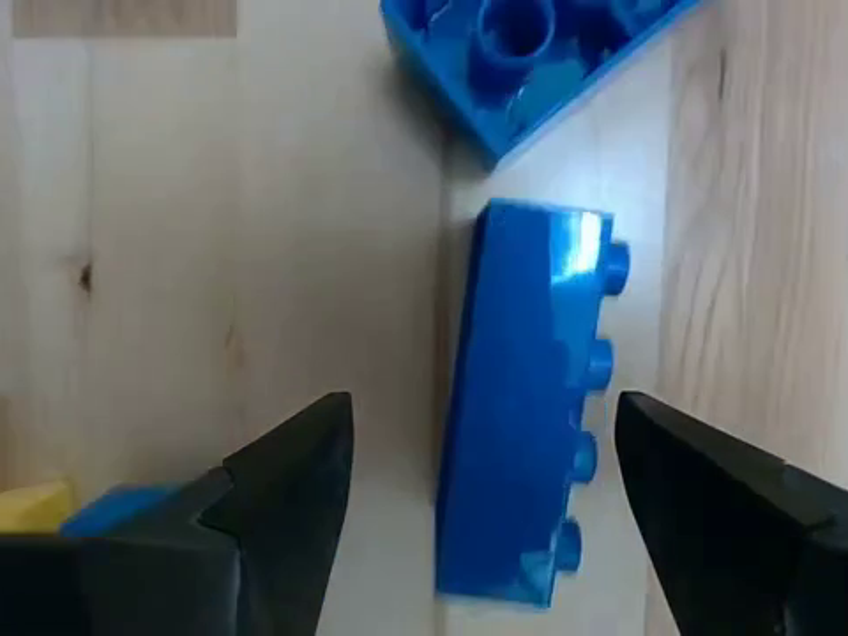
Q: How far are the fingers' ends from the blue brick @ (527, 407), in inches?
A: The fingertips are 0.7 in from the blue brick @ (527, 407).
